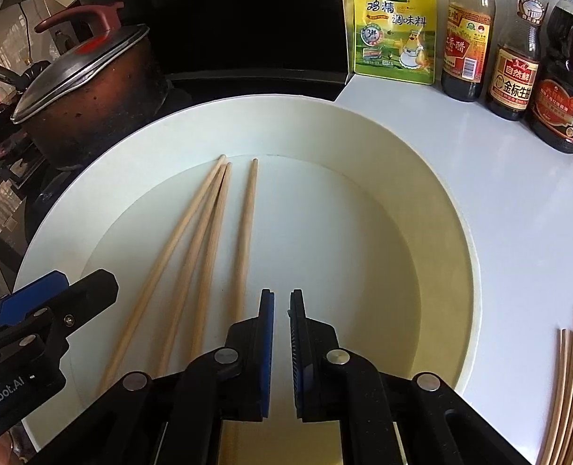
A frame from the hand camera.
Which of these two is further from the camera: the surface at (236, 84), the surface at (178, 165)?

The surface at (236, 84).

Find the depth of the surface at (477, 144). (in centimeters) Roughly is fine.

Roughly 27 cm.

Depth estimate for the surface at (290, 257), please. (in centimeters) Roughly is fine.

Roughly 19 cm.

